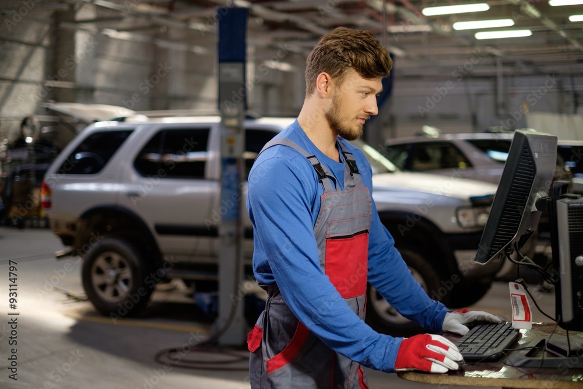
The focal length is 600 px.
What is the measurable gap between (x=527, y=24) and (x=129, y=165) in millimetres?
4289

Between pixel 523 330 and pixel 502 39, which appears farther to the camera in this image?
pixel 502 39

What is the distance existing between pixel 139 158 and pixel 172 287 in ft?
6.39

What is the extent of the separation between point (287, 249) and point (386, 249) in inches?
21.9

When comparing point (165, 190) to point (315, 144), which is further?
point (165, 190)

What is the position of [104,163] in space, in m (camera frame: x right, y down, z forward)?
(-1.86, -0.31, 6.01)

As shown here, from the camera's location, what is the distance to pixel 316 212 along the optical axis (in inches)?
72.7

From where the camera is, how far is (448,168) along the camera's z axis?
8.54 meters

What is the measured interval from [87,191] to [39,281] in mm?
1940

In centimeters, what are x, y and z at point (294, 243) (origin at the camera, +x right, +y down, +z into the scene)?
(1, 14, 168)

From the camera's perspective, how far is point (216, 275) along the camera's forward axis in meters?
5.54

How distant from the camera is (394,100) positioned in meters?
16.3

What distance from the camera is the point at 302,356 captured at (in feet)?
6.12

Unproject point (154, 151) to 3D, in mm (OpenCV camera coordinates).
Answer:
(-1339, -417, 5922)

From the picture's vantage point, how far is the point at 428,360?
1.51 m

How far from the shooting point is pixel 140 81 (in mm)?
11305

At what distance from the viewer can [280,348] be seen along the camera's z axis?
1896mm

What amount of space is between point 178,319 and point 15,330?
2.31m

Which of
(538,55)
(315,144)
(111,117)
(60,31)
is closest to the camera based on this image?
(315,144)

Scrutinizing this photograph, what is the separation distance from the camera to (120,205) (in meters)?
5.81

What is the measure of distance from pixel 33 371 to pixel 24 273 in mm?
929

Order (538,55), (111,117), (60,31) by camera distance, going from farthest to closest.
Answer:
(111,117)
(538,55)
(60,31)
